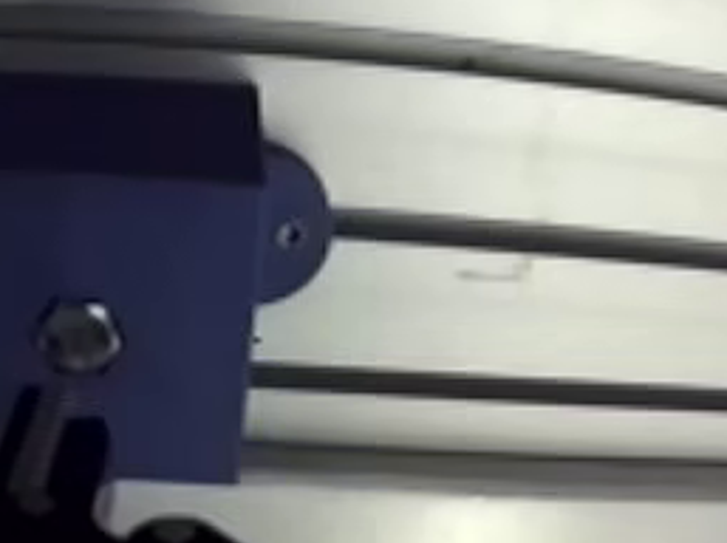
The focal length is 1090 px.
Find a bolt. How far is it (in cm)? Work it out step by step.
Pixel: (77, 337)
Edge pixels: (38, 339), (120, 339)
Span in the image = 120 − 38 = 82 px
Physical span ≈ 1.8 cm
Distance from the camera = focal length × physical span ÷ span in the image = 1090 × 1.8 ÷ 82 = 23.9 cm
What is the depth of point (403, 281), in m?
0.301
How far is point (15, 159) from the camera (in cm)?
21.8
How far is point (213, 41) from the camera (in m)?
0.272
